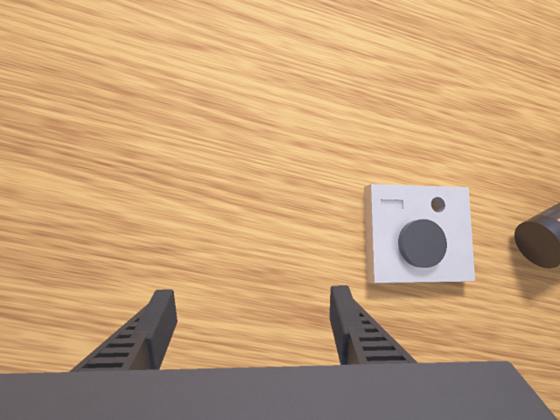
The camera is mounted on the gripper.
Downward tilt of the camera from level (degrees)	77 deg
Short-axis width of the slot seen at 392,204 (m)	0.01 m
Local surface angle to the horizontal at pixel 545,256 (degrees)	90 deg
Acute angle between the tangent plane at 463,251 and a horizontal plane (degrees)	0 deg
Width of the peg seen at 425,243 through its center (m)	0.04 m
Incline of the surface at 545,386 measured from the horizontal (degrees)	0 deg
